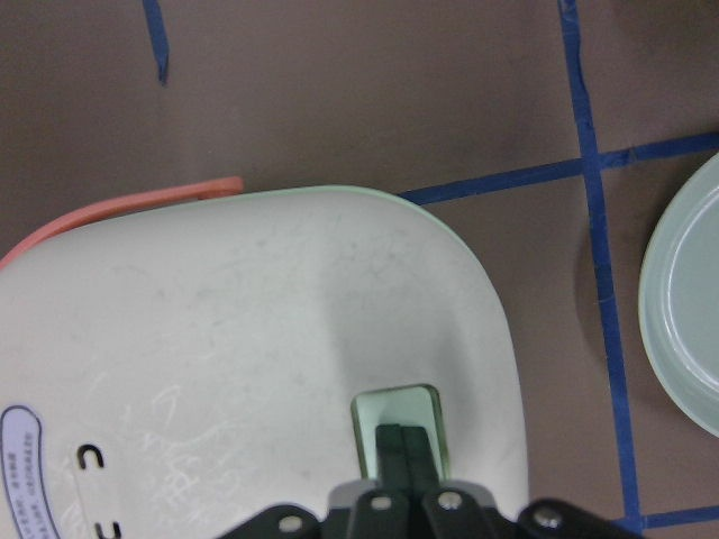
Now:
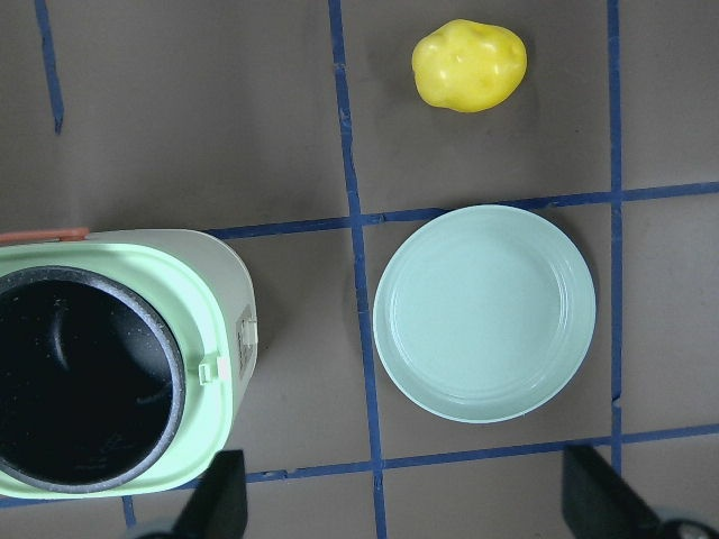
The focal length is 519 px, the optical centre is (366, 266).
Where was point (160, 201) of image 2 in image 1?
[306, 163]
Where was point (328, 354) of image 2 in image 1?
[556, 365]
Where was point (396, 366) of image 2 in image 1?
[671, 377]
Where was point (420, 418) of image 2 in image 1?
[698, 451]
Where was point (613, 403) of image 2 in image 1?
out of view
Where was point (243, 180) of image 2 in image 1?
[421, 120]
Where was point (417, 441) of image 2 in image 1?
[694, 486]
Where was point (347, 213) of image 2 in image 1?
[577, 154]
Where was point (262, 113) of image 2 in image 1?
[445, 19]
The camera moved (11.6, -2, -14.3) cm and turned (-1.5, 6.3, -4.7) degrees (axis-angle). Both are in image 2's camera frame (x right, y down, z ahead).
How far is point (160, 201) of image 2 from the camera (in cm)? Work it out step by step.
Match in image 1: (306, 163)
Lens distortion: small
Without the rotation = (306, 163) rotated by (1.5, -6.3, 4.7) degrees = (256, 140)
Shift in x = 256 - 160 = 96 px
Pixels from centre = 256 - 366 = -110 px
Depth = (focal length · move right - pixels from centre · move ahead) / shift = (519 · 11.6 - (-110) · (-14.3)) / 96 = (6020.4 - 1573) / 96 = 4447.4 / 96 = 46.3 cm
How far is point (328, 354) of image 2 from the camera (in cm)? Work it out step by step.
Match in image 1: (556, 365)
Lens distortion: small
Without the rotation = (556, 365) rotated by (1.5, -6.3, 4.7) degrees = (485, 360)
Shift in x = 485 - 328 = 157 px
Pixels from centre = 485 - 366 = 119 px
Depth = (focal length · move right - pixels from centre · move ahead) / shift = (519 · 11.6 - 119 · (-14.3)) / 157 = (6020.4 - (-1701.7)) / 157 = 7722.1 / 157 = 49.2 cm
